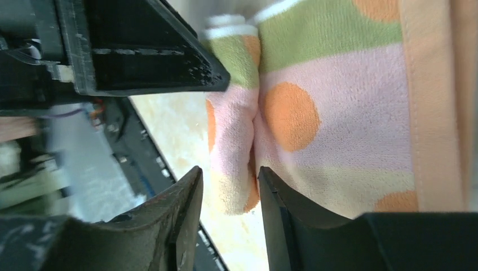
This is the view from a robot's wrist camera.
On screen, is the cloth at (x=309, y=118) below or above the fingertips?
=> Above.
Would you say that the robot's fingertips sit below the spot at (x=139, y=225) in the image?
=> No.
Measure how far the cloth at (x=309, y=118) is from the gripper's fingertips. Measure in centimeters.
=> ~5.5 centimeters.
